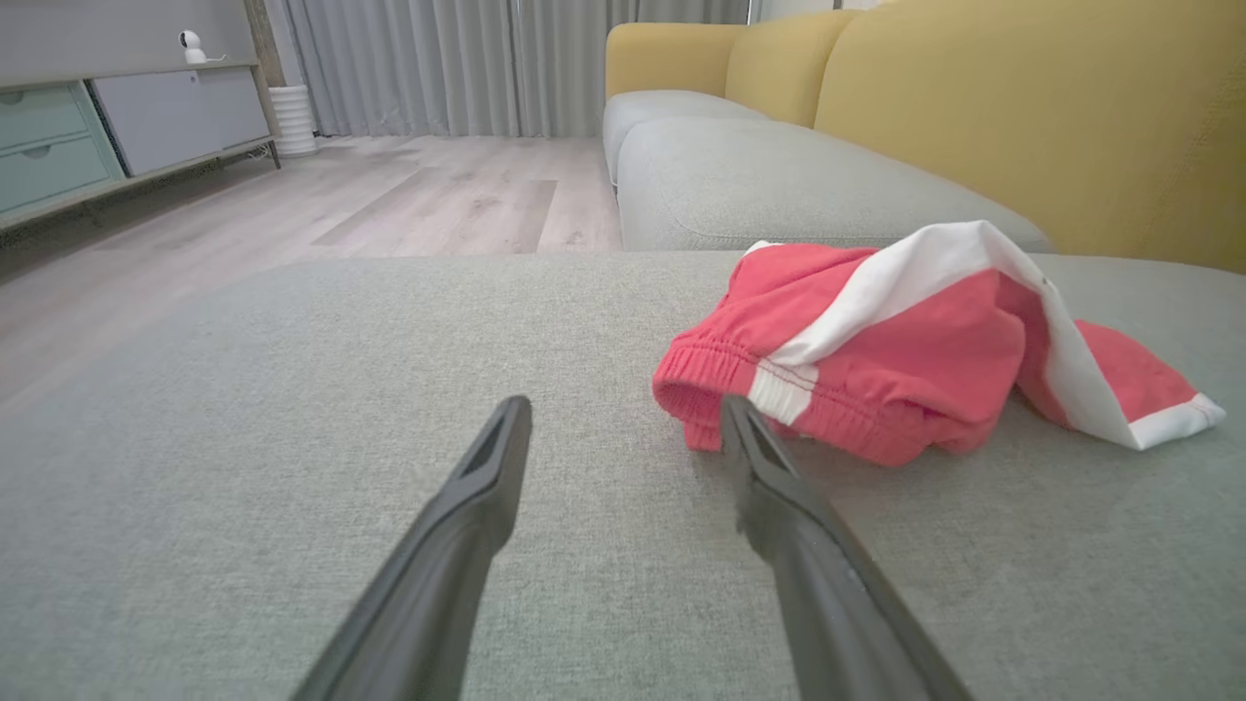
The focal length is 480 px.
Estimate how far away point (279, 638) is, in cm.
14.4
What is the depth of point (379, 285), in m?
0.357
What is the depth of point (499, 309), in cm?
31.1
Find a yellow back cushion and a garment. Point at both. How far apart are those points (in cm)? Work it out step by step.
Yellow back cushion: at (781, 50), depth: about 171.4 cm
Garment: at (876, 342), depth: about 15.9 cm
Gap across the image: about 127.6 cm
Depth gap = 171.4 - 15.9 = 155.5 cm
Straight-line distance = sqrt(gap across the image^2 + depth gap^2) = sqrt(127.6^2 + 155.5^2) = 201.2 cm
